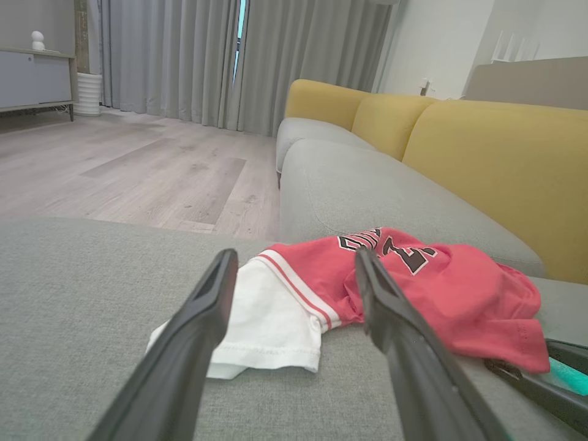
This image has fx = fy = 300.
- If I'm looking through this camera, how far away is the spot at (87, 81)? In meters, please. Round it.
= 2.50
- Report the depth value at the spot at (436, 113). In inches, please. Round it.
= 54
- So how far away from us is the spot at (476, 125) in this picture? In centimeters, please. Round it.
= 107
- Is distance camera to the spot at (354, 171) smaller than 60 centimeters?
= No
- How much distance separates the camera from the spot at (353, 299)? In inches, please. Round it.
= 10
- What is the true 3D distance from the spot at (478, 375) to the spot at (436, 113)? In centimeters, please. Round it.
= 140
